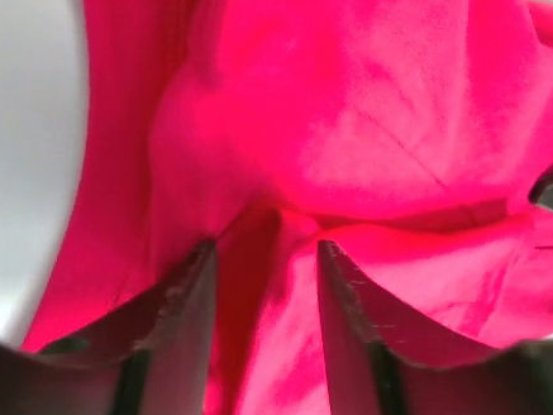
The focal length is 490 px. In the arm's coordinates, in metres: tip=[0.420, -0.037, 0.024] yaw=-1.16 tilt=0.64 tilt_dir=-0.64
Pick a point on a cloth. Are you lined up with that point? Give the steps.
Cloth: pixel (323, 63)
Spot straight below the gripper: (264, 243)
Error right in the picture ≈ 0.016 m
Error up in the picture ≈ 0.054 m
Picture right, in the arm's axes = (cos(yaw), sin(yaw)) = (cos(-1.16), sin(-1.16)) = (0.399, -0.917)
Picture up, in the arm's axes = (-sin(yaw), cos(yaw)) = (0.917, 0.399)
Move = error right · picture right + error up · picture up = 0.016 · (0.399, -0.917) + 0.054 · (0.917, 0.399) = (0.056, 0.007) m
Target = tip + move = (0.420, -0.037) + (0.056, 0.007) = (0.476, -0.030) m
Length of the move = √(0.056² + 0.007²) = 0.056 m
Lined up (within 0.02 m)? 0.056 ≥ 0.02, so no
